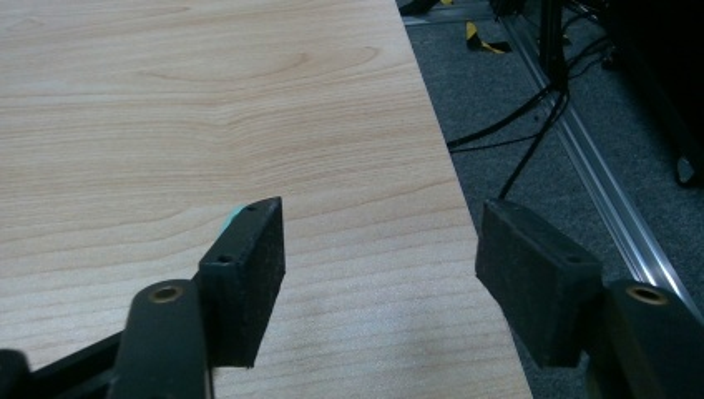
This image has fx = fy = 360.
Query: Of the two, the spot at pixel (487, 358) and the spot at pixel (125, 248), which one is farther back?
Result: The spot at pixel (125, 248)
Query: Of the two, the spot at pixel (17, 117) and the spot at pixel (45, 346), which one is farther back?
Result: The spot at pixel (17, 117)
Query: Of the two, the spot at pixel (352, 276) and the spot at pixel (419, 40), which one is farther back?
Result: The spot at pixel (419, 40)
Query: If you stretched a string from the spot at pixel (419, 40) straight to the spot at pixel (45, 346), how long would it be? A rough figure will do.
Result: 121 centimeters
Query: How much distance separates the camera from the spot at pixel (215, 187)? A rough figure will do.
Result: 17 centimeters
